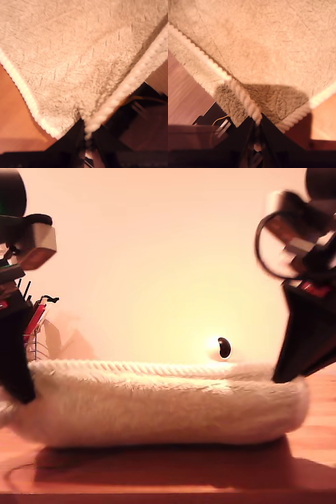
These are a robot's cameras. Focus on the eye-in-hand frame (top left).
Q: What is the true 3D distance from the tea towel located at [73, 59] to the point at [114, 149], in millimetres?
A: 129
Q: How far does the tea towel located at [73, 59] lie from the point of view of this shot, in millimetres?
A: 189
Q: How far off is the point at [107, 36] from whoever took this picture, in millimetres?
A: 190
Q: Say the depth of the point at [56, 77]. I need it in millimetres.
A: 185
